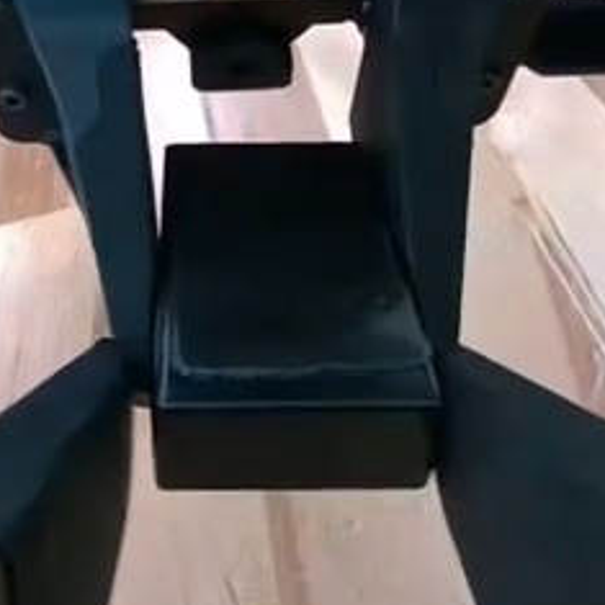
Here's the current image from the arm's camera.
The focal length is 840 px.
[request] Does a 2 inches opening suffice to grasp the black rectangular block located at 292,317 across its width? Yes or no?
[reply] yes
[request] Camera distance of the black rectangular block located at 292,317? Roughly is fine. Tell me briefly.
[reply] The black rectangular block located at 292,317 lies at roughly 0.11 meters from the camera.
